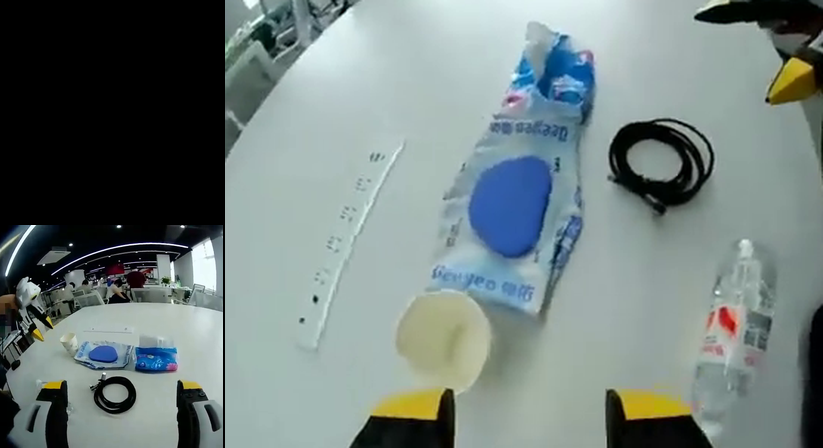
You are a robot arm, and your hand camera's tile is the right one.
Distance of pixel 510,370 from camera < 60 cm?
Yep
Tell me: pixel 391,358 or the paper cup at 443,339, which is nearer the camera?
The paper cup at 443,339
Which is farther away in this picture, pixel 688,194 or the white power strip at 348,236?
The white power strip at 348,236
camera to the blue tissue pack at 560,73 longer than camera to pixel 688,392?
Yep
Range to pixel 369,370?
28 cm
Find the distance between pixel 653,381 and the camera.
23 cm
